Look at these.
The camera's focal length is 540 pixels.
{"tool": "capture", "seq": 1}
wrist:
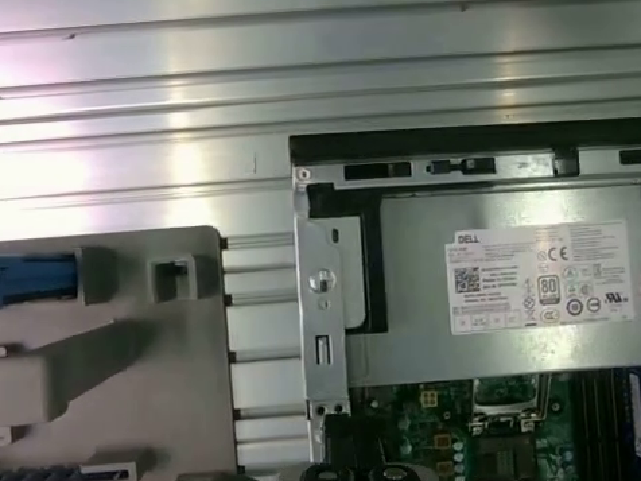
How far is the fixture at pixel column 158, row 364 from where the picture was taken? Maybe 36.6 centimeters.
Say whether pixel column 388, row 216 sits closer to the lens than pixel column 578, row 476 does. Yes.
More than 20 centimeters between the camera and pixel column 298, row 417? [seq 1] Yes.
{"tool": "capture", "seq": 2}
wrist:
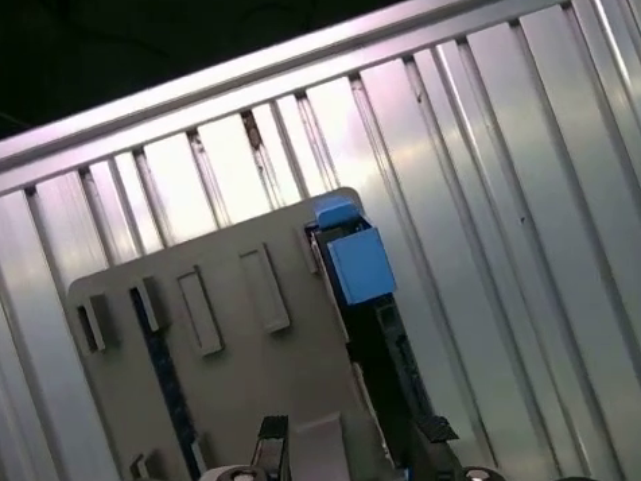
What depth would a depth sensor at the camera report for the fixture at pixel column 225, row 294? It's 35.7 centimeters away.
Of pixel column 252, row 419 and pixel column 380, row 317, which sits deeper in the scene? I think pixel column 252, row 419.
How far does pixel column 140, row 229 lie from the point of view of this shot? Roughly 36.9 centimeters.
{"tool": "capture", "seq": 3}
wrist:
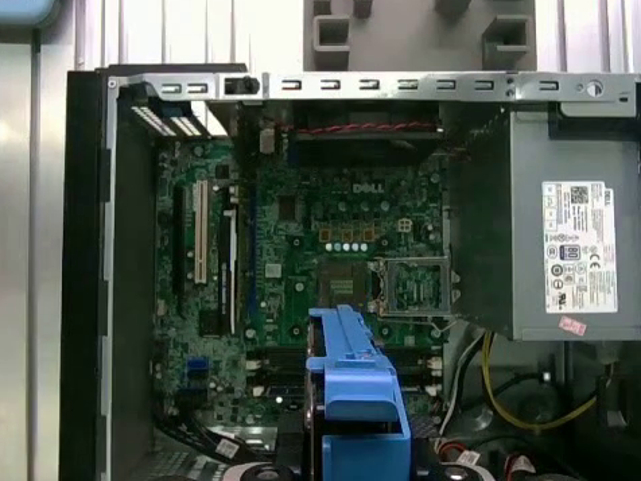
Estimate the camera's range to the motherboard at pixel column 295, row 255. Depth: 45.5 centimeters.
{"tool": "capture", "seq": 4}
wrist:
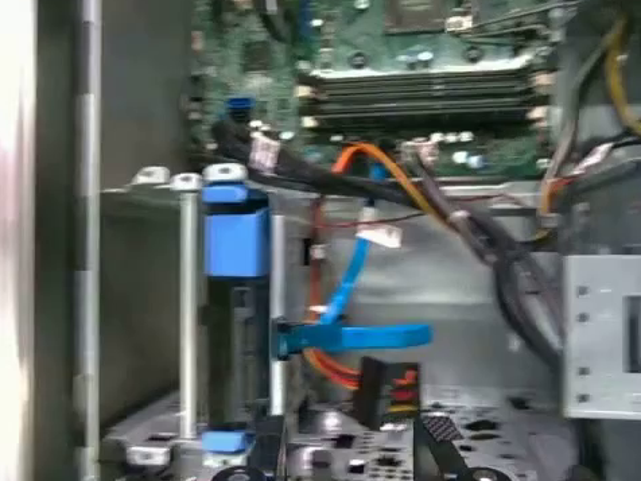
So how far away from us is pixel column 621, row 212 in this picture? It's 23.5 centimeters away.
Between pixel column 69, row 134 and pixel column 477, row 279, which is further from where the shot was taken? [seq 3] That's pixel column 477, row 279.
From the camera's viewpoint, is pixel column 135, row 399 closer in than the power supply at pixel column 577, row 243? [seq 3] No.
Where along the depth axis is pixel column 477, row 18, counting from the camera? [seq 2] Pixel column 477, row 18 sits about 37.4 centimeters away.
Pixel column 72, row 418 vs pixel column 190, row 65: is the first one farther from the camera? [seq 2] No.
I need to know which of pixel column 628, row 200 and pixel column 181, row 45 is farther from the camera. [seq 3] Pixel column 181, row 45, by depth.
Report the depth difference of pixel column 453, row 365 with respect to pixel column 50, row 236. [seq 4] Just about 14.1 centimeters.
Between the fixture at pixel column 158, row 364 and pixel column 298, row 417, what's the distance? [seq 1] They're about 10.3 centimeters apart.
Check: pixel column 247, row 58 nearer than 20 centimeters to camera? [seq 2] No.
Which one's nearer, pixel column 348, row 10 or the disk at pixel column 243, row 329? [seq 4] The nearer one is the disk at pixel column 243, row 329.
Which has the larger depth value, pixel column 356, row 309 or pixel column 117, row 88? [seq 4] pixel column 356, row 309
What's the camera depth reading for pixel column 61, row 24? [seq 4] Maybe 22.5 centimeters.
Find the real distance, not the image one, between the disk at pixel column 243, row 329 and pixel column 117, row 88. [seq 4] I get 14.1 centimeters.
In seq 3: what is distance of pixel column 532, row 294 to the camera Pixel column 532, row 294 sits about 31.4 centimeters away.
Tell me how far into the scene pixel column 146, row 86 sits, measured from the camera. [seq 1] Somewhere near 37.9 centimeters.
